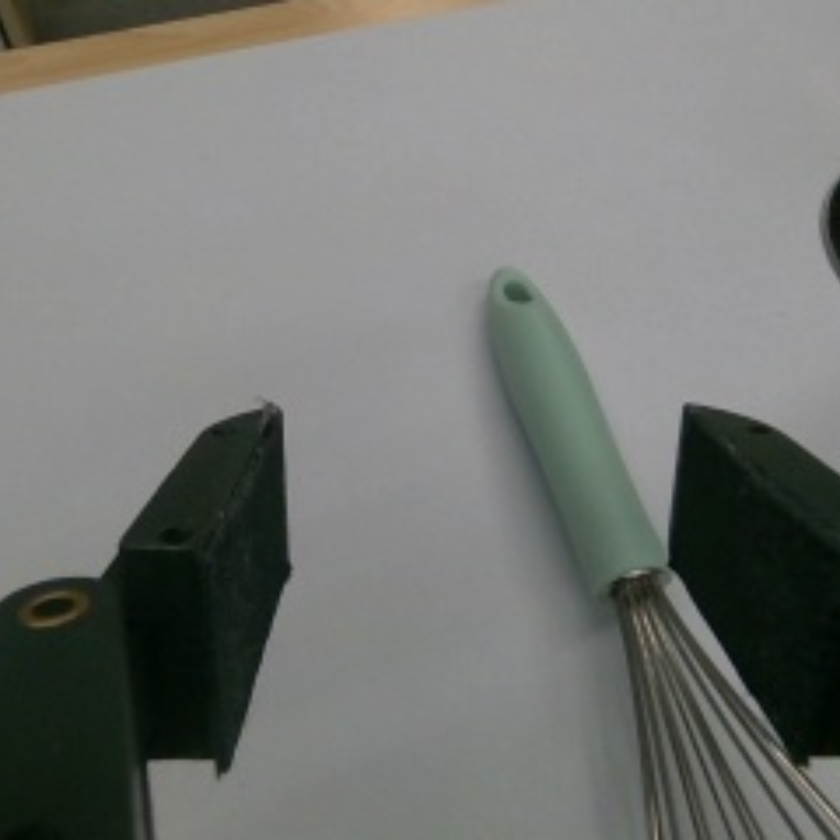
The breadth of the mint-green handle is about 0.9 inches.
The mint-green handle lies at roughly 7.8 inches from the camera.
